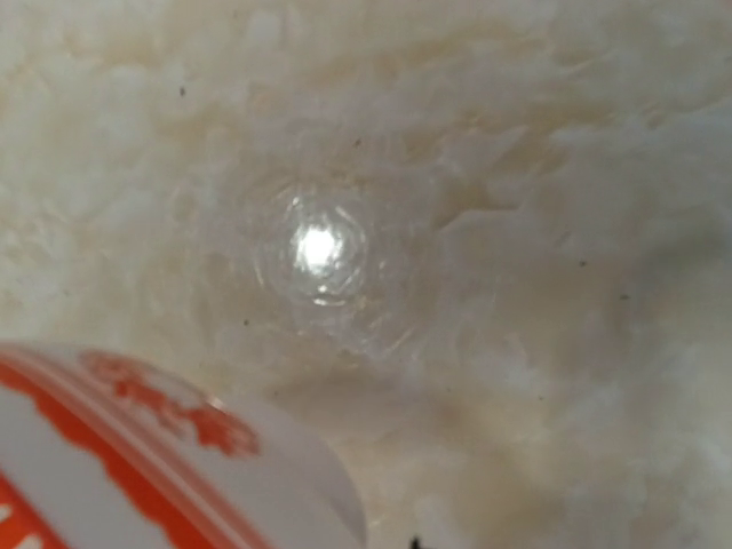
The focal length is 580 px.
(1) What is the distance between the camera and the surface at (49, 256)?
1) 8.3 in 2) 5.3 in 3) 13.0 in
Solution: 1) 8.3 in
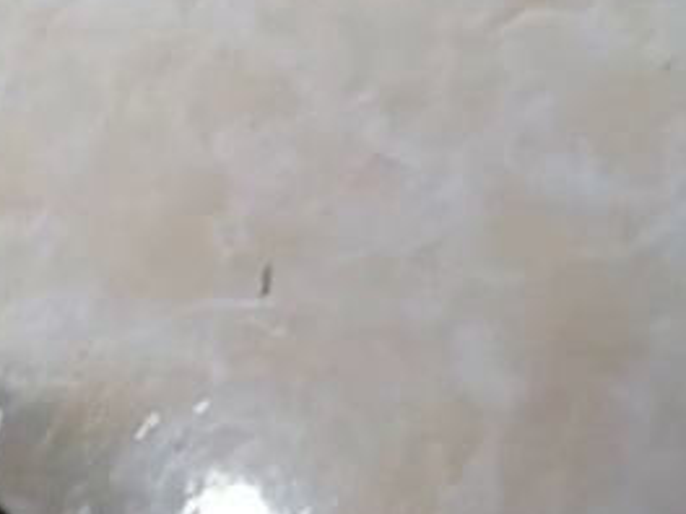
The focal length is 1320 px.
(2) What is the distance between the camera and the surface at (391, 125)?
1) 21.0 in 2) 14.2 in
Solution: 2) 14.2 in
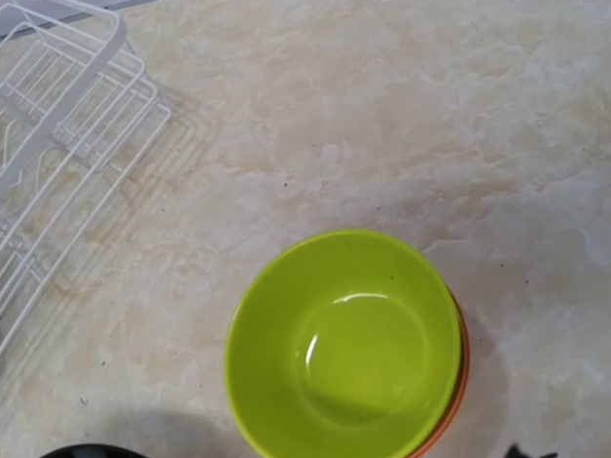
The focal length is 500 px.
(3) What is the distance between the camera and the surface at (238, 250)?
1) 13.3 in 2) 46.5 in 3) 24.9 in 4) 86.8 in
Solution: 1) 13.3 in
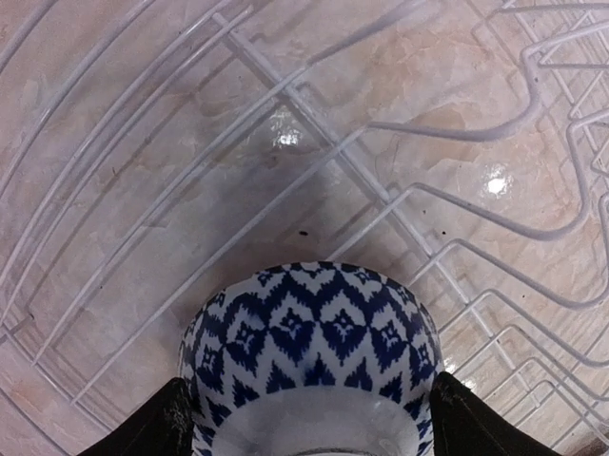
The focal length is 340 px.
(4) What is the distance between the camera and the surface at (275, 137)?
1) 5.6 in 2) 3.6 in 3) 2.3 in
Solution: 1) 5.6 in
